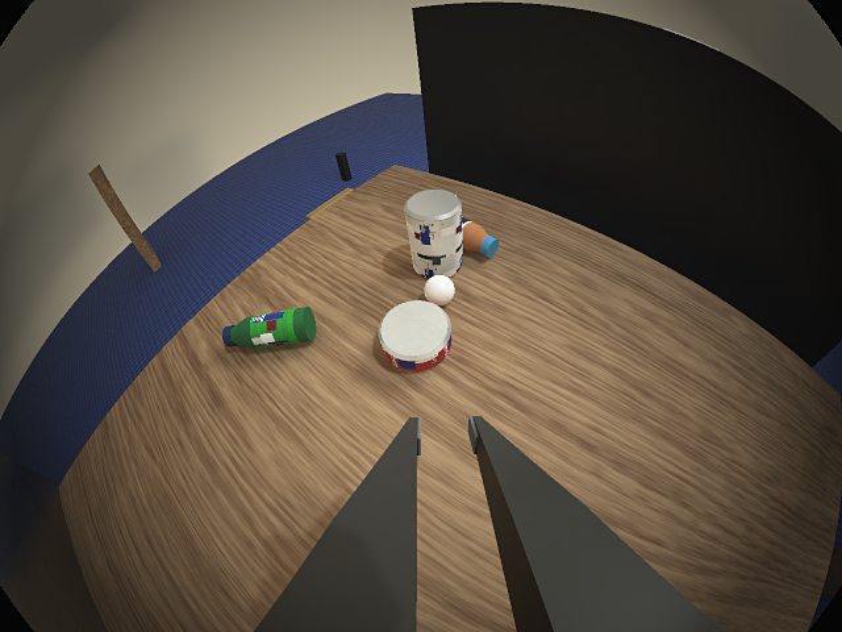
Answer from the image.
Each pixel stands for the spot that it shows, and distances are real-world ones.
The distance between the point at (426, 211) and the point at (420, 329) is 144 mm.
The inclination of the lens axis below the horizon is 52°.
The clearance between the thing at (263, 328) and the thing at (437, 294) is 154 mm.
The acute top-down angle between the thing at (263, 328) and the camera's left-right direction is 6°.
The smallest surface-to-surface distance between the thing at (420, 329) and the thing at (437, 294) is 11 mm.
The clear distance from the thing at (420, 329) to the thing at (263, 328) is 93 mm.
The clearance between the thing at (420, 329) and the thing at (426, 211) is 62 mm.
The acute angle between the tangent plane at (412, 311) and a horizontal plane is 0°.
